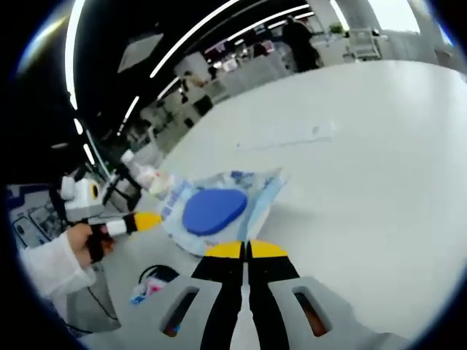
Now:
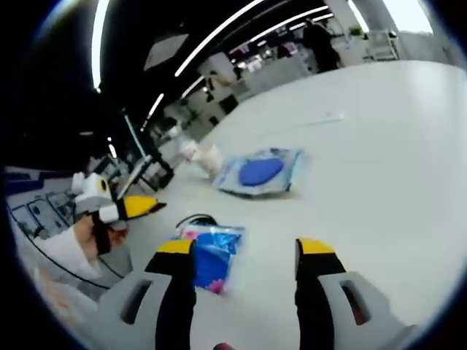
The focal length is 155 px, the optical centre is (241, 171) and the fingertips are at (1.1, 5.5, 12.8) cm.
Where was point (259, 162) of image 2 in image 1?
[214, 193]
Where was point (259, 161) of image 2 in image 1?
[215, 191]
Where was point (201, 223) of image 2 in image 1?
[161, 276]
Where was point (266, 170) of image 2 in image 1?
[221, 211]
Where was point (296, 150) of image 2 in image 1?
[267, 176]
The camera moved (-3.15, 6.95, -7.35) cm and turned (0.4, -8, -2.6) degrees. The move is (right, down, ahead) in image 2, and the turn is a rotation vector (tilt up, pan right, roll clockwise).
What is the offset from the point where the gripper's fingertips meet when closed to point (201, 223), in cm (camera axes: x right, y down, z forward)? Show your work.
In image 1: (161, 276)
Lens distortion: too large to triangulate
Estimated depth ≈ 27.5 cm
Right of the camera ≈ -7.6 cm
Down from the camera ≈ 9.9 cm
Offset = (right, down, depth) - fingertips = (-7.6, 9.9, 27.5) - (1.1, 5.5, 12.8) = (-8.7, 4.4, 14.7) cm
Between the fingers? no
